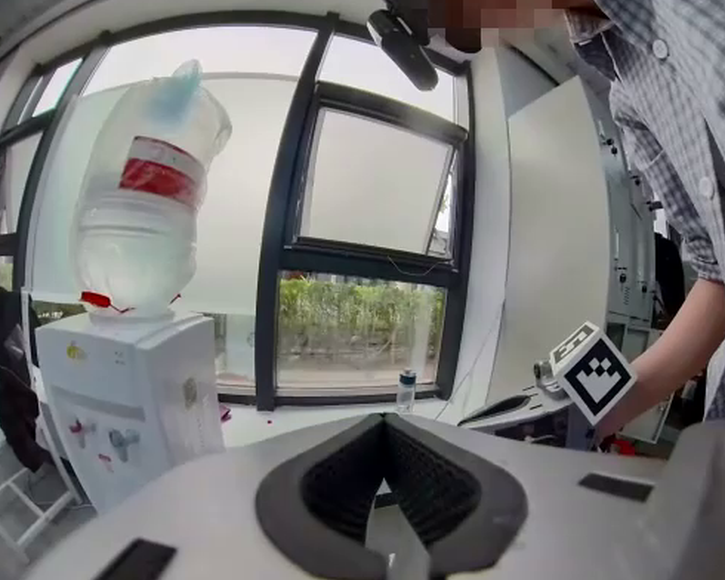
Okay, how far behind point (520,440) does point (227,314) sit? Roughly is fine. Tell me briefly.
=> Around 0.75 meters, I think.
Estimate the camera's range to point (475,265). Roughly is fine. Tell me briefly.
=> Point (475,265) sits about 1.02 meters away.
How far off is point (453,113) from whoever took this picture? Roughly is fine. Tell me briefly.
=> Around 1.15 meters.
